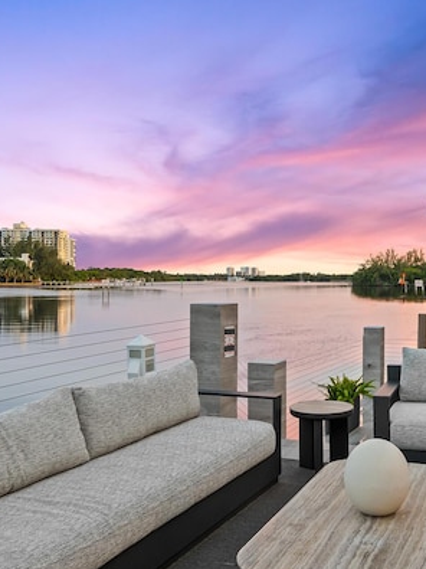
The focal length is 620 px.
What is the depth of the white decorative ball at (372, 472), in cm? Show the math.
Edge pixels: (375, 437), (375, 516)
Real span ≈ 29.9 cm
Span in pixels = 516 - 437 = 79 px
Depth = focal length · real span / span in pixels = 620 · 29.9 / 79 = 234.7 cm
